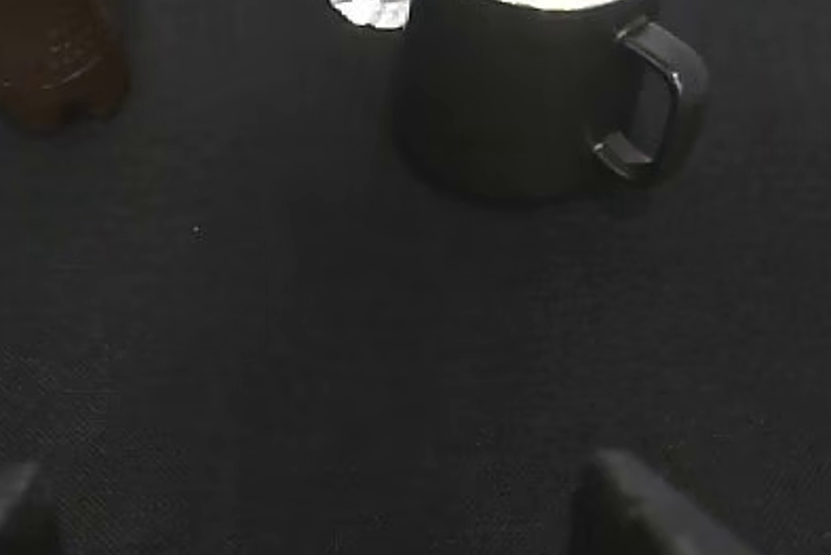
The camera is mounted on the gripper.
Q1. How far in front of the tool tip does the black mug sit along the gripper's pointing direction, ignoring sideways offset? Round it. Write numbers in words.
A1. twenty-four centimetres

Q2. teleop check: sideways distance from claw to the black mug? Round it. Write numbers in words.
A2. right eight centimetres

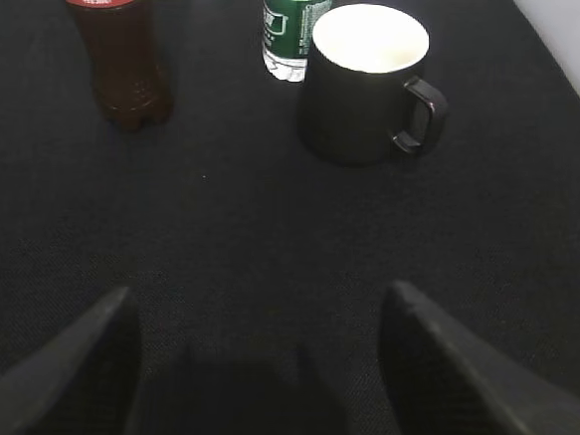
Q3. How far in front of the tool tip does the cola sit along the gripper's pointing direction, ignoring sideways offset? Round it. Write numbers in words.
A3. twenty-seven centimetres

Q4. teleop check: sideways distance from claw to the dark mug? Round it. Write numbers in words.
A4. right seven centimetres

